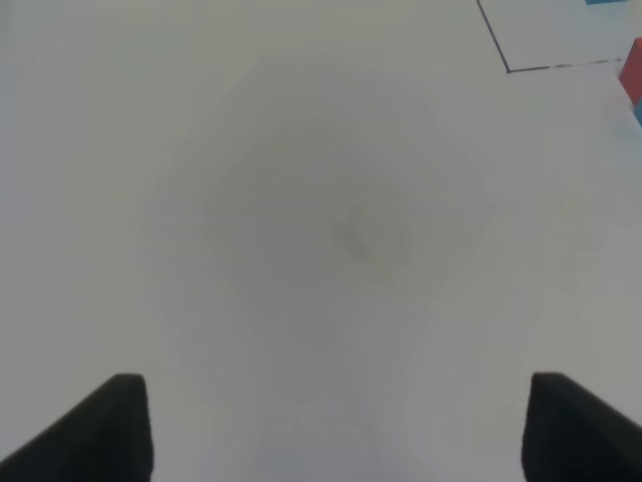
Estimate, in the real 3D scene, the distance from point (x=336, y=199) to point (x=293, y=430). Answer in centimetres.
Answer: About 17.1 centimetres.
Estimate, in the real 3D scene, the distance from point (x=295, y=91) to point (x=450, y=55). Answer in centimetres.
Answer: About 14.1 centimetres.
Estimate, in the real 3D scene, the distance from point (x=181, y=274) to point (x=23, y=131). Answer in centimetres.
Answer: About 20.1 centimetres.
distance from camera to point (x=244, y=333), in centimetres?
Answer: About 38.5 centimetres.
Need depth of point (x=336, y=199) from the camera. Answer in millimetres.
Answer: About 446 millimetres.
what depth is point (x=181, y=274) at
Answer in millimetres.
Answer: About 412 millimetres.
